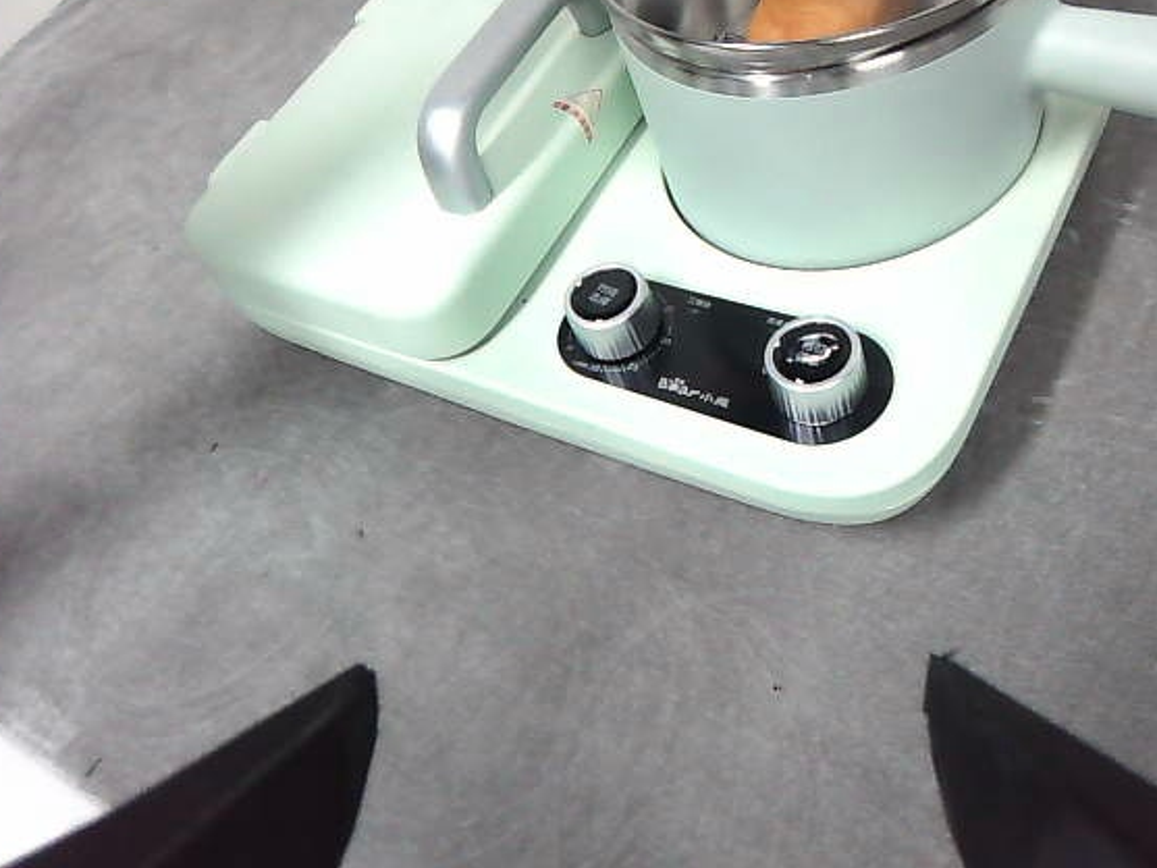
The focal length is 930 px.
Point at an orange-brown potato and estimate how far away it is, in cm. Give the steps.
Position in the image: (802, 5)
Edge pixels: (757, 7), (912, 7)
Apparent span = 912 - 757 = 155 px
Actual span ≈ 5.2 cm
Distance from the camera = focal length × actual span / apparent span = 930 × 5.2 / 155 = 31.2 cm
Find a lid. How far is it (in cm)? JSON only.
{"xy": [696, 46], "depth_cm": 29.5}
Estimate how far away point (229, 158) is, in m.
0.45
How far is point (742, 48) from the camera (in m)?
0.29
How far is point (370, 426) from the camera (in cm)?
45.1
